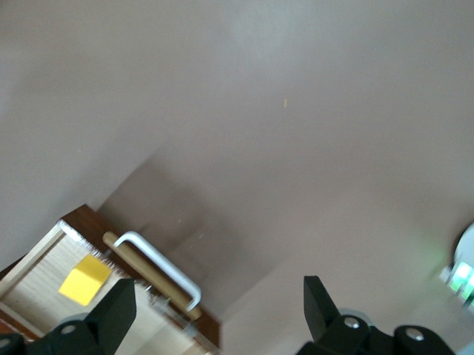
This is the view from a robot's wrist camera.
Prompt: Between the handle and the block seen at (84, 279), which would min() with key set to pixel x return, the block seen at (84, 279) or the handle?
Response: The block.

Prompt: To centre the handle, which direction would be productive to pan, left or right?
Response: Left.

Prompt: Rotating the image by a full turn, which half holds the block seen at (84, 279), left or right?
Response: Left.

